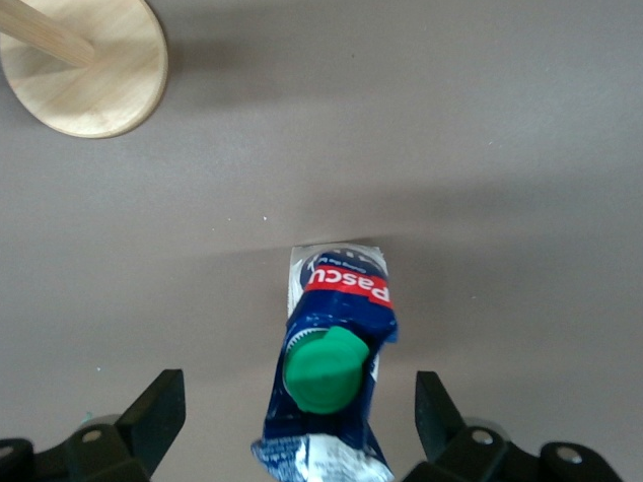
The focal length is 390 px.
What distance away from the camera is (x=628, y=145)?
327 millimetres

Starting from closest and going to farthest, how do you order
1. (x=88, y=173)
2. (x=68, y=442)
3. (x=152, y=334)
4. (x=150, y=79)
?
(x=68, y=442)
(x=150, y=79)
(x=88, y=173)
(x=152, y=334)

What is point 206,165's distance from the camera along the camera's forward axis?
0.328m

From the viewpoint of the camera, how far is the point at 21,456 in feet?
0.313

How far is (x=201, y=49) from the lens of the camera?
1.025 ft

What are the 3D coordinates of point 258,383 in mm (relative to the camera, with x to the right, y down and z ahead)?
(-58, 131, 361)

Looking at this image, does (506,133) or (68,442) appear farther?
(506,133)

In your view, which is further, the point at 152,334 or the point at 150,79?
the point at 152,334

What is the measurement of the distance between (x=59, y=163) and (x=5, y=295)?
5.09 inches

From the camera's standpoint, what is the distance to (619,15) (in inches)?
12.21

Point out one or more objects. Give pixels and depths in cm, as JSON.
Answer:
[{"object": "milk", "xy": [336, 303], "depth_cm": 16.6}]

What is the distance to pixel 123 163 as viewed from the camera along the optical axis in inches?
12.87

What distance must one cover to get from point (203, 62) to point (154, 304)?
0.686 ft

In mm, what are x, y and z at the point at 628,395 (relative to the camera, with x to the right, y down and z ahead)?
(291, 146, 366)

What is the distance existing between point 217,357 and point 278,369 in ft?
0.710

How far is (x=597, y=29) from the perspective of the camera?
312mm

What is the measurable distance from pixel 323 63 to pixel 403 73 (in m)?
0.065

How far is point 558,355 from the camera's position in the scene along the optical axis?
1.176 ft
